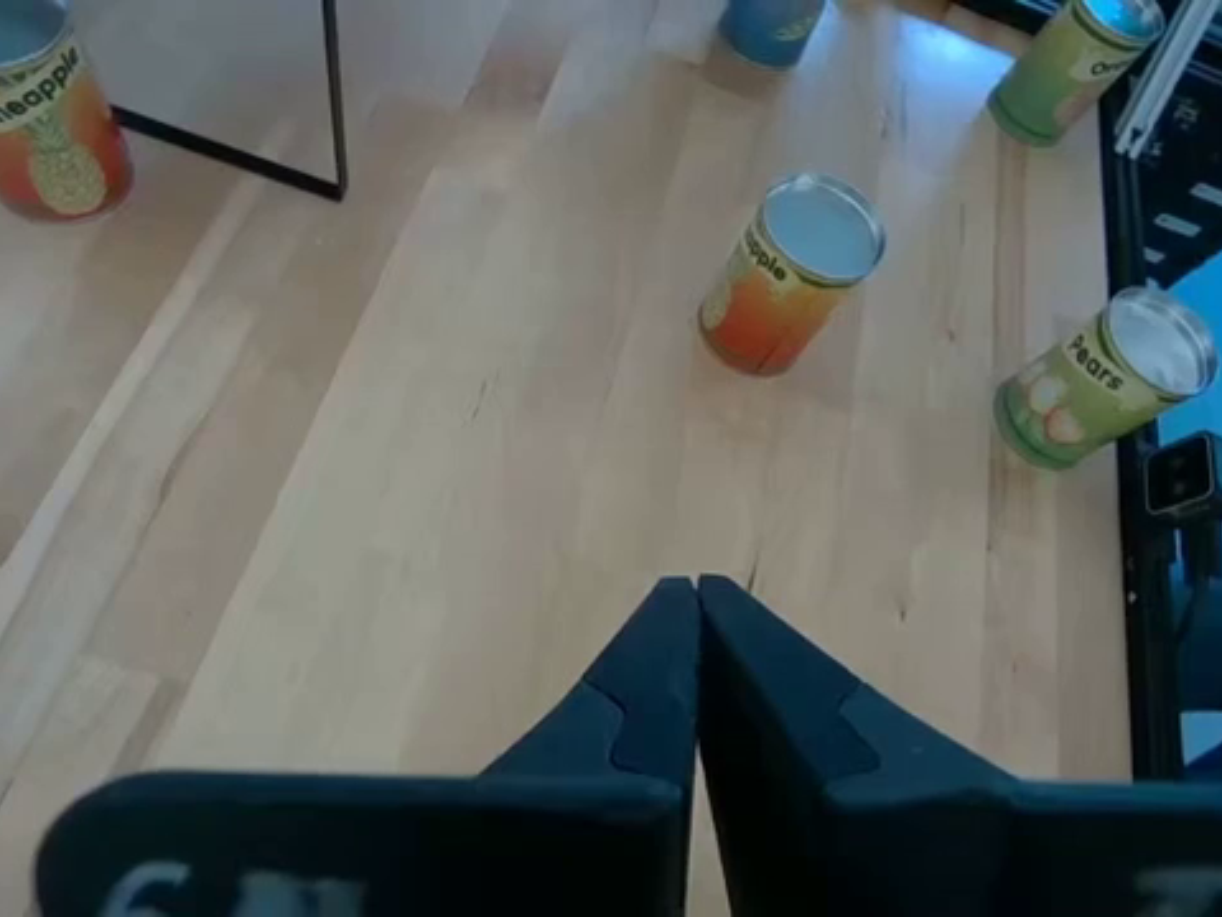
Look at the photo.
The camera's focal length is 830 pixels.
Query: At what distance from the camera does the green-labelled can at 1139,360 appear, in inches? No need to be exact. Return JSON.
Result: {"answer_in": 17}
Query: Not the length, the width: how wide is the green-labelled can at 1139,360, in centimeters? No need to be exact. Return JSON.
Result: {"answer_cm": 6}
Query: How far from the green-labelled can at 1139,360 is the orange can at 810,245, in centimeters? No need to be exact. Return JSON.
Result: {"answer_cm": 19}
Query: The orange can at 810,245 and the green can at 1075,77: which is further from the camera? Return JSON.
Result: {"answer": "green can"}
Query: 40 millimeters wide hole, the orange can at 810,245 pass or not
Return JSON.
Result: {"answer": false}
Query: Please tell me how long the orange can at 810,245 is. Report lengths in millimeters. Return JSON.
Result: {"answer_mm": 114}
